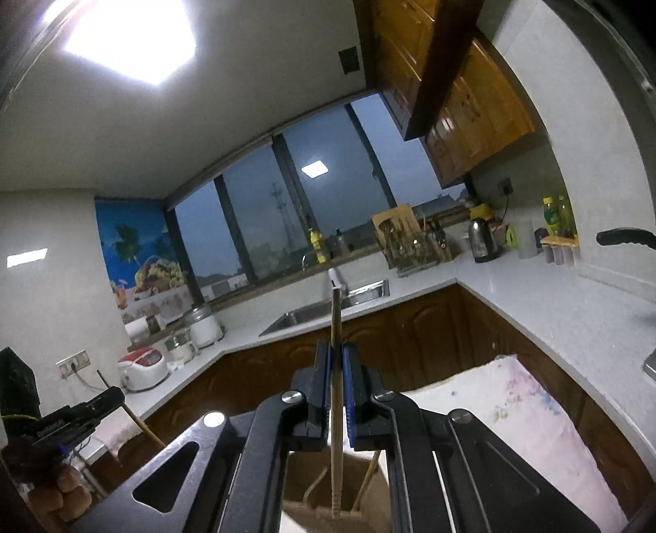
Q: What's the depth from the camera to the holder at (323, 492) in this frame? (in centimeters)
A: 22.5 cm
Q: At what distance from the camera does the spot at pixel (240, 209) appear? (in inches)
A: 81.3 in
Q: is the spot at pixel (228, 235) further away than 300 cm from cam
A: No
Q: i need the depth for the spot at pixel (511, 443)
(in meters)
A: 0.257 m
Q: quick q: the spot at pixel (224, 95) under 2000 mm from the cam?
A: Yes
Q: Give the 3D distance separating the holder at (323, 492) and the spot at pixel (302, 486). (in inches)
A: 1.9 in
